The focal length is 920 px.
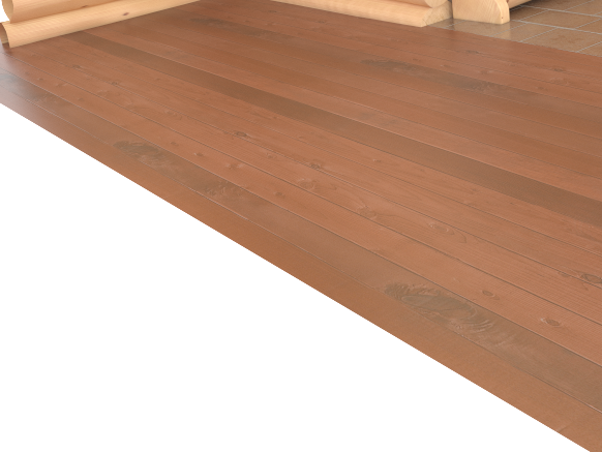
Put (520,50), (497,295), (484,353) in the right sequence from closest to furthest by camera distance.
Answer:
(484,353) → (497,295) → (520,50)

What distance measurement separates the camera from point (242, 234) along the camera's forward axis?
4288 mm

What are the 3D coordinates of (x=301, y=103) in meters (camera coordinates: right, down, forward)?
(0.00, -0.79, 5.90)

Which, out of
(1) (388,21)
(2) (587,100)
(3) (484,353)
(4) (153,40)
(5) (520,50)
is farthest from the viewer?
(4) (153,40)

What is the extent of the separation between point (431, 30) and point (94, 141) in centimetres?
283

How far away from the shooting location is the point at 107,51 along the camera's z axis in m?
7.95

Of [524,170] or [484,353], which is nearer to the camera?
[484,353]

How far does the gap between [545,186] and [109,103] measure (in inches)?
135

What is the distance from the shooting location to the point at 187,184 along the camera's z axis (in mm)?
4935

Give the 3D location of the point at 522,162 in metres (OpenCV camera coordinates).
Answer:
(1.12, -0.32, 4.55)

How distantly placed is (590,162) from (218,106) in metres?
2.63

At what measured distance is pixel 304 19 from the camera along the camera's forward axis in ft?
26.4

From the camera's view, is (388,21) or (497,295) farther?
(388,21)

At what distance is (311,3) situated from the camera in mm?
8378

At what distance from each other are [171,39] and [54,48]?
113 cm

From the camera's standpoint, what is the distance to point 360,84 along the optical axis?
610 cm

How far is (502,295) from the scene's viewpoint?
3.47 metres

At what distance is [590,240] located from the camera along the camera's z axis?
3743 millimetres

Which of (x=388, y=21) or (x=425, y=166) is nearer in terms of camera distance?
(x=425, y=166)

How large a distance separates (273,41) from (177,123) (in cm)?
187

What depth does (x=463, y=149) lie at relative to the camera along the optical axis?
482cm

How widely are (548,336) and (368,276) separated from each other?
0.84 m

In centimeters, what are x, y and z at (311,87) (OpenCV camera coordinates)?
(7, -94, 619)
